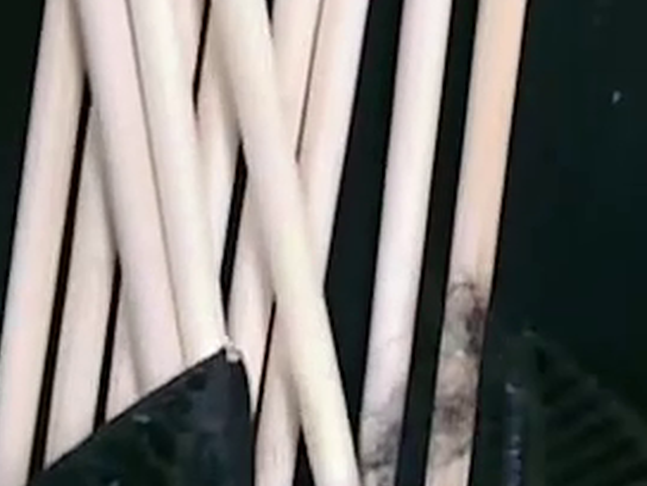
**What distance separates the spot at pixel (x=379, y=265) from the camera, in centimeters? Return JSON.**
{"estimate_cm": 14.1}

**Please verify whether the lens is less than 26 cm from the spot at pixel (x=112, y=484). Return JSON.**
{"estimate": true}

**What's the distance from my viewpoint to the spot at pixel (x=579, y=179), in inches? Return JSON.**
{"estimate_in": 5.5}

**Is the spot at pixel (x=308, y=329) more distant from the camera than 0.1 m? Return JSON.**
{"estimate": true}

